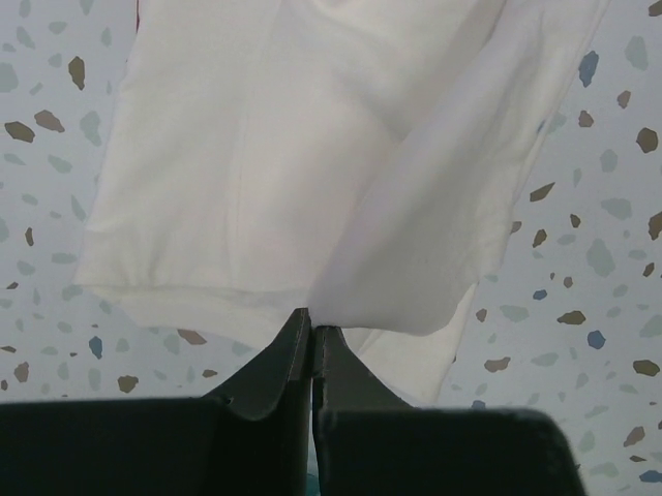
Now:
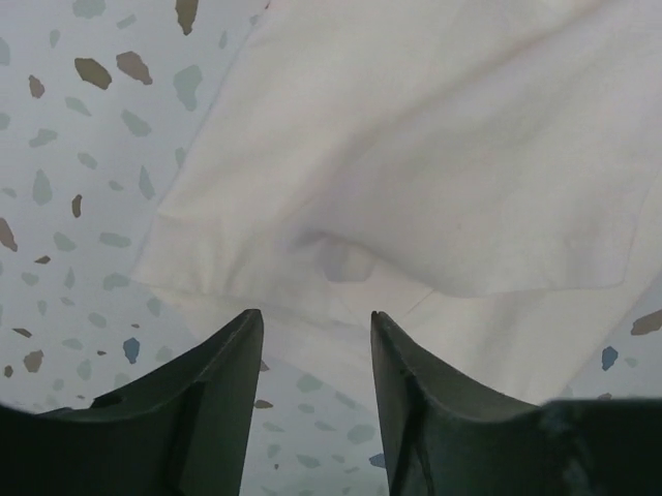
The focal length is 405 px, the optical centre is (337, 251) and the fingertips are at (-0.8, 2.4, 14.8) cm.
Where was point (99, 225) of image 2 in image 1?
[50, 249]
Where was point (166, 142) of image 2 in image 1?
[85, 173]
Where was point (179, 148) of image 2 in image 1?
[96, 176]
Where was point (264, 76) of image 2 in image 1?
[143, 109]
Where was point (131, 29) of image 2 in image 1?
[41, 93]
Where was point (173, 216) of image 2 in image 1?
[97, 229]
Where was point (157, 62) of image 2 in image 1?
[65, 114]
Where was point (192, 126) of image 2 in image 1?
[101, 157]
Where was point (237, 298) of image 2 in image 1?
[162, 285]
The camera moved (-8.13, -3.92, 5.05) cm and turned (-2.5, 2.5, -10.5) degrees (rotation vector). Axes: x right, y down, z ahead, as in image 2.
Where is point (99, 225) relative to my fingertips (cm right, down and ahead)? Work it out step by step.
Same point in image 1: (50, 249)
Lens distortion: small
Without the rotation = (50, 249) rotated by (2.5, -2.5, 10.5) degrees = (28, 175)
Disparity in x = 28 - 99 = -71 px
Pixels from centre = 28 - 337 = -309 px
Depth = (focal length * move right - pixels from centre * move ahead) / disparity = (405 * (-8.13) - (-309) * 5.05) / (-71) = (-3292.65 - (-1560.45)) / (-71) = -1732.2 / (-71) = 24.4 cm
Right of the camera: about -14.5 cm
Down from the camera: about -1.6 cm
Offset = (right, down, depth) - fingertips = (-14.5, -1.6, 24.4) - (-0.8, 2.4, 14.8) = (-13.7, -4.0, 9.6) cm
Between the fingers? no
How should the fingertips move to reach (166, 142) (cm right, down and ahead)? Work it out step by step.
Same point in image 1: (85, 173)
Lens distortion: small
Without the rotation = (85, 173) rotated by (2.5, -2.5, 10.5) degrees = (78, 104)
Disparity in x = 78 - 166 = -88 px
Pixels from centre = 78 - 337 = -259 px
Depth = (focal length * move right - pixels from centre * move ahead) / disparity = (405 * (-8.13) - (-259) * 5.05) / (-88) = (-3292.65 - (-1307.95)) / (-88) = -1984.7 / (-88) = 22.6 cm
Right of the camera = (x - centre x) * depth / focal length = (166 - 337) * 22.6 / 405 = -9.5 cm
Down from the camera = (y - centre y) * depth / focal length = (142 - 251) * 22.6 / 405 = -6.1 cm
Offset = (right, down, depth) - fingertips = (-9.5, -6.1, 22.6) - (-0.8, 2.4, 14.8) = (-8.7, -8.5, 7.8) cm
Between the fingers? no
